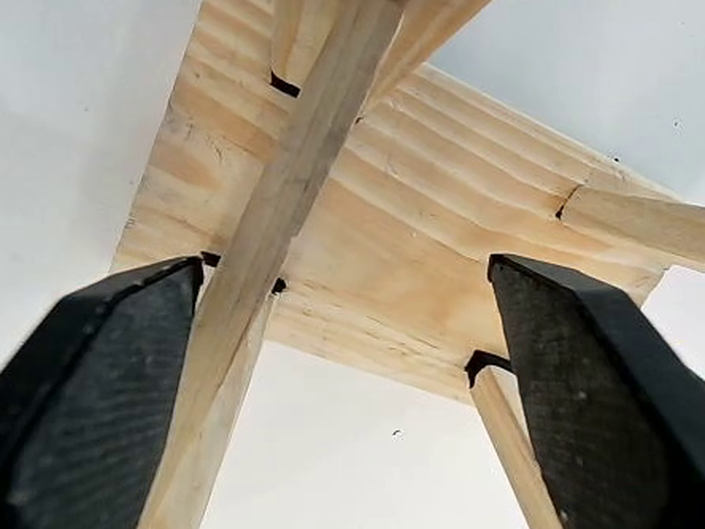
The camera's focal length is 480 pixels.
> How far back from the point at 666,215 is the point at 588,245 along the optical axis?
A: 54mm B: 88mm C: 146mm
A: 54mm
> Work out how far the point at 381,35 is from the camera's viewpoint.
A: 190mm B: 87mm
B: 87mm
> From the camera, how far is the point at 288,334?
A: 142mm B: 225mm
B: 225mm
